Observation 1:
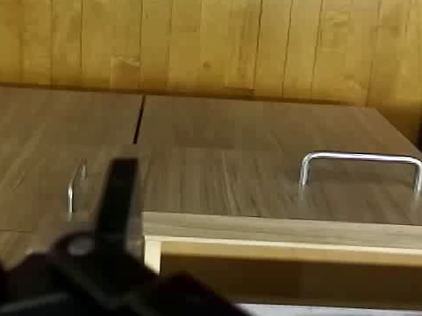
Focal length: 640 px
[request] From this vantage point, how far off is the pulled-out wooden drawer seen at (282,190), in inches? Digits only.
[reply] 21.5
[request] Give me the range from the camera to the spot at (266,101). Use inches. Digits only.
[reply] 47.4
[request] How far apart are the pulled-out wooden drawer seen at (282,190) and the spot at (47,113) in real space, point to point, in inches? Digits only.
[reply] 23.7
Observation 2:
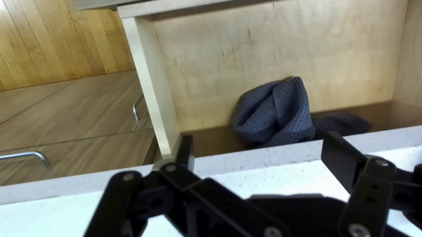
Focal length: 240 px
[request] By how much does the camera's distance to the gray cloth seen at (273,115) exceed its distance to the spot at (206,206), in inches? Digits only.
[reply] 10.2
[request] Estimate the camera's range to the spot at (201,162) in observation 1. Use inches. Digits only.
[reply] 23.3
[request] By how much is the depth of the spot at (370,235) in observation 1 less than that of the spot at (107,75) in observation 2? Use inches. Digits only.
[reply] 17.3
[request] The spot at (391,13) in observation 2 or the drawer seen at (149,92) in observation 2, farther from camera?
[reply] spot at (391,13) in observation 2
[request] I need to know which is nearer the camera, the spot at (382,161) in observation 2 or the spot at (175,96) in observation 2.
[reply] spot at (382,161) in observation 2
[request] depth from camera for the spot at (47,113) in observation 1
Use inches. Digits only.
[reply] 41.0
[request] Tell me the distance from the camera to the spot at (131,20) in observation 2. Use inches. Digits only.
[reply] 9.5
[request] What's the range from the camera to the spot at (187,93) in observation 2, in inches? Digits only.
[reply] 14.6
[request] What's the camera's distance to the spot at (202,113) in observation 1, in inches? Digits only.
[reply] 43.5
